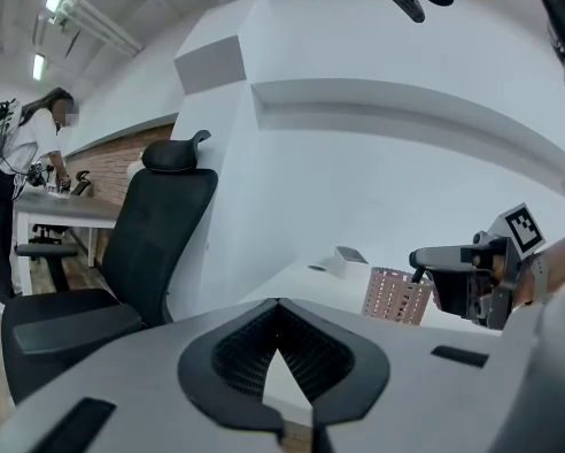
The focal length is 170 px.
Q: Which is nearer to the camera, would you say: pixel 224,196 or the white table at 303,279? Answer in a sentence.
A: The white table at 303,279 is closer.
Q: Depth-wise, the black office chair at 154,248 or pixel 234,217: which comes first? Answer in a sentence.
A: I'd say the black office chair at 154,248.
